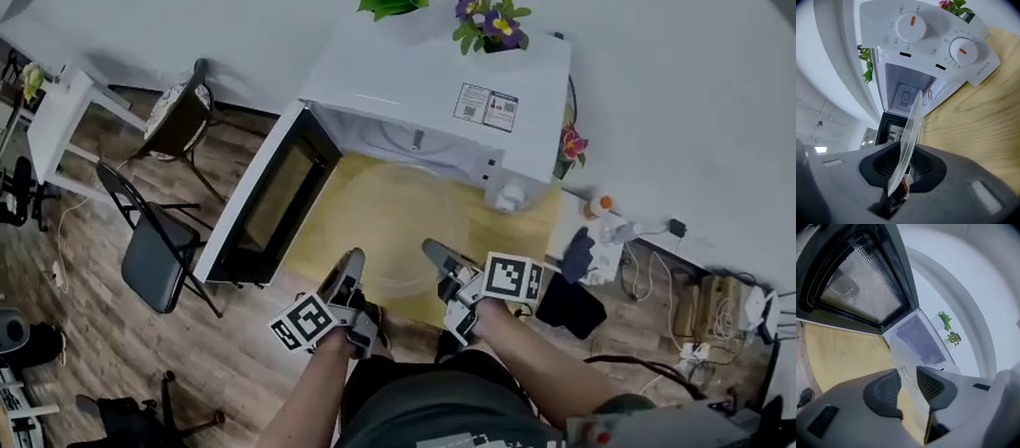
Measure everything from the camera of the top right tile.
Please report the distance between the lens and point (872, 115). 141.4 centimetres.
Is point (925, 122) nearer to the point the photo was taken from than point (944, 86)? (yes/no) No.
What's the distance to point (862, 122) from the camera position? 263.9 centimetres.
What's the z-distance of point (845, 117) from the camera? 214.0 centimetres.
